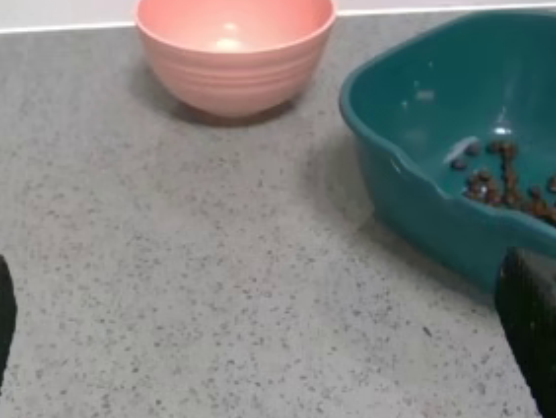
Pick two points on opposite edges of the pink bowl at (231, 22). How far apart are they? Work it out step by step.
Real span ≈ 12.2 cm
Opposite edges: (144, 43), (324, 43)
Apparent span = 324 − 144 = 180 px
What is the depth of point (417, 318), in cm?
34.6
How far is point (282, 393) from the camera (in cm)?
31.6
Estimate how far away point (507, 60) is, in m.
0.422
